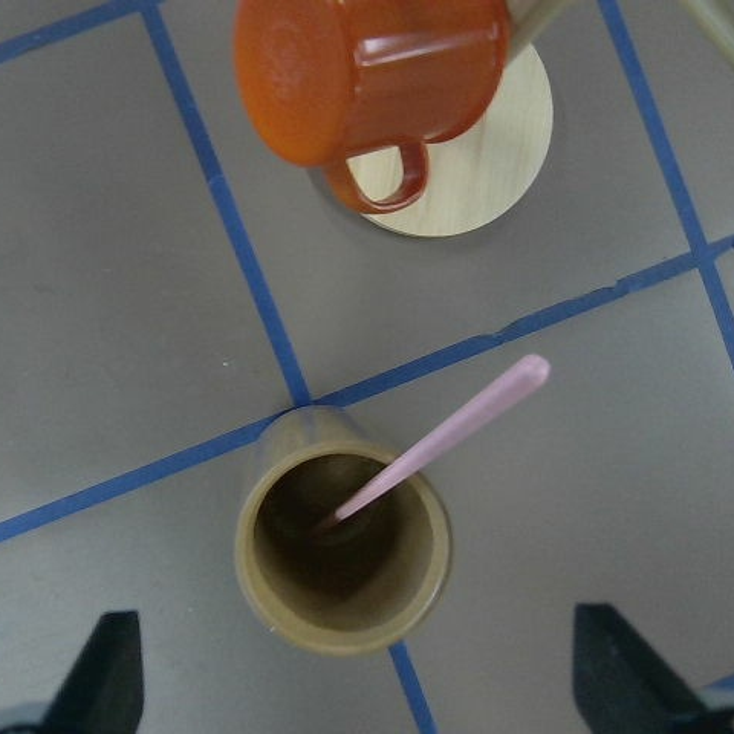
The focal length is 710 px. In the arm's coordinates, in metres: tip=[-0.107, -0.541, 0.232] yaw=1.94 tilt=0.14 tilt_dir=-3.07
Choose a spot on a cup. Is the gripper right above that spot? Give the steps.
Cup: at (346, 589)
Going straight down, the gripper lands at: (307, 483)
Gap right in the picture ≈ 0.014 m
Gap up in the picture ≈ -0.041 m
Picture right, in the arm's axes = (cos(yaw), sin(yaw)) = (cos(1.94), sin(1.94)) = (-0.361, 0.933)
Picture up, in the arm's axes = (-sin(yaw), cos(yaw)) = (-0.933, -0.361)
Move = gap right × picture right + gap up × picture up = 0.014 × (-0.361, 0.933) + (-0.041) × (-0.933, -0.361) = (0.033, 0.028) m
Goal = tip + move = (-0.107, -0.541) + (0.033, 0.028) = (-0.074, -0.513) m
Length of the move = √(0.033² + 0.028²) = 0.043 m
Lined up (within 0.02 m)? 0.043 ≥ 0.02, so no
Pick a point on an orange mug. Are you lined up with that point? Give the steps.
Orange mug: at (346, 80)
Going straight down, the gripper lands at: (307, 483)
Gap right in the picture ≈ 0.009 m
Gap up in the picture ≈ 0.147 m
Picture right, in the arm's axes = (cos(yaw), sin(yaw)) = (cos(1.94), sin(1.94)) = (-0.361, 0.933)
Picture up, in the arm's axes = (-sin(yaw), cos(yaw)) = (-0.933, -0.361)
Move = gap right × picture right + gap up × picture up = 0.009 × (-0.361, 0.933) + 0.147 × (-0.933, -0.361) = (-0.140, -0.045) m
Goal = tip + move = (-0.107, -0.541) + (-0.140, -0.045) = (-0.247, -0.586) m
Length of the move = √((-0.140)² + (-0.045)²) = 0.147 m
Lined up (within 0.02 m)? 0.147 ≥ 0.02, so no
